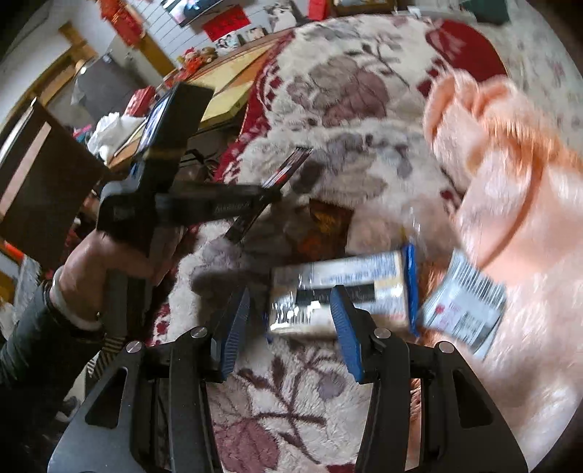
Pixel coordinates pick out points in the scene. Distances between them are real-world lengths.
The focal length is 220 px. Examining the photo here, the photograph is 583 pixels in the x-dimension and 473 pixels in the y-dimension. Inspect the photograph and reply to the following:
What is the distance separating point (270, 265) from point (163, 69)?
299.1cm

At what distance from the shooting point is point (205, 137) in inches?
23.61

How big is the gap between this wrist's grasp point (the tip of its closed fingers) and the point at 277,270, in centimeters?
5.7

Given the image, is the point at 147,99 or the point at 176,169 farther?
the point at 147,99

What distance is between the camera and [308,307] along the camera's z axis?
0.160m

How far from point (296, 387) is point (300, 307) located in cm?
7.8

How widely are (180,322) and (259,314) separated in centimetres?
11.9

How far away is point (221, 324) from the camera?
0.083 meters

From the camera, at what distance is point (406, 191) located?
0.224 m

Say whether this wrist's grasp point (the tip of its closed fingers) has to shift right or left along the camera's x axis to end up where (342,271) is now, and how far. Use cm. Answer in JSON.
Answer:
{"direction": "right", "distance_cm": 3.8}

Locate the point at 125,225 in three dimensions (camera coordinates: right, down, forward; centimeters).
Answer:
(-10.0, -0.8, 11.1)

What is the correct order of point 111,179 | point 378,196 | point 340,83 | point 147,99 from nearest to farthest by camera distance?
point 378,196 → point 340,83 → point 111,179 → point 147,99

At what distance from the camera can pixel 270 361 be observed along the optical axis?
0.599 ft

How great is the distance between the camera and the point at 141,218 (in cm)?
11.9

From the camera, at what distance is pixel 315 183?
264mm

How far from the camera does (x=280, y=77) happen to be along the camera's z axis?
1.124 ft

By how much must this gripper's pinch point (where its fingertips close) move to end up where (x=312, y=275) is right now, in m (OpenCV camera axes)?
(0.017, -0.008, 0.041)

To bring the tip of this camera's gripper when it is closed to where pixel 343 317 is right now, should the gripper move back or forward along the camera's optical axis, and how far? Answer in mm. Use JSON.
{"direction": "back", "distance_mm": 35}

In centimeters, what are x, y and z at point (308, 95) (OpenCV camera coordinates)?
(3.3, -24.1, 32.4)

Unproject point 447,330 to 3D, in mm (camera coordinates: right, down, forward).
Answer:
(117, 68, 125)

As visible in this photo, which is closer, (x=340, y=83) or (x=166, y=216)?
(x=166, y=216)

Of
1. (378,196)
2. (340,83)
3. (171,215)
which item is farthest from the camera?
(340,83)

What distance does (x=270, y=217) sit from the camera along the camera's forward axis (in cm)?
26.3

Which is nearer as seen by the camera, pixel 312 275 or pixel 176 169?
pixel 176 169

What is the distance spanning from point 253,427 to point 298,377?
73mm

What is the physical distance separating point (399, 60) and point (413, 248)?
298 millimetres

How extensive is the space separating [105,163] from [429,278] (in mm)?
1732
